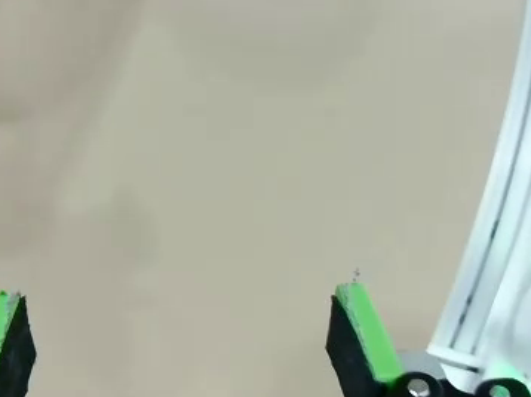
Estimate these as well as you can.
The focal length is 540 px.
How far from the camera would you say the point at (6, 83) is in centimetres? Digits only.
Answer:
33
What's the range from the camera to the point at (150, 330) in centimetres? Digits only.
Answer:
34
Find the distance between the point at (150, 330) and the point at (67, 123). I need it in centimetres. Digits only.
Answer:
15
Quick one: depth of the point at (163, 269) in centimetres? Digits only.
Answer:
34
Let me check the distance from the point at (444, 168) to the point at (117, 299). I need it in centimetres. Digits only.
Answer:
24
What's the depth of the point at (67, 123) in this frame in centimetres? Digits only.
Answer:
33
